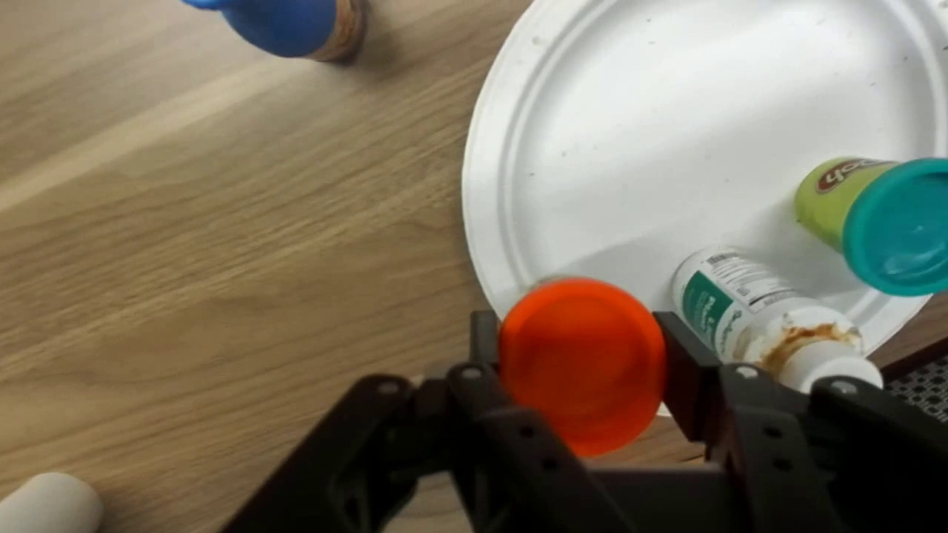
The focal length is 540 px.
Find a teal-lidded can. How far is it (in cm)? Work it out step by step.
Location: (899, 222)
Edges: (870, 159), (870, 286)
Apparent size = 286 - 159 = 127 px
Actual size ≈ 5.1 cm
Distance = focal length × actual size / apparent size = 540 × 5.1 / 127 = 21.7 cm
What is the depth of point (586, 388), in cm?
15.5
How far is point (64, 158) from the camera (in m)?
0.24
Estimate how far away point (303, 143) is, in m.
0.24
